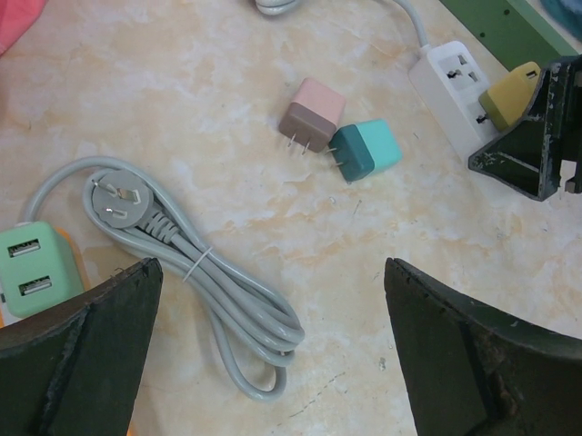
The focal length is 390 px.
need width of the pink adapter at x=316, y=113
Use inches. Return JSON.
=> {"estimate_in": 1.6}
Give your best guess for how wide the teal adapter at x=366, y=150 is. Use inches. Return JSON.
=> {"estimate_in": 2.0}
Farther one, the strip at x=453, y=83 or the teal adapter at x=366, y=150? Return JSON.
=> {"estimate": "strip"}
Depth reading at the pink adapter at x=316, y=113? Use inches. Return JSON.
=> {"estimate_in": 12.0}
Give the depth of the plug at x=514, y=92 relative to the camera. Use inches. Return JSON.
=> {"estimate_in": 12.8}
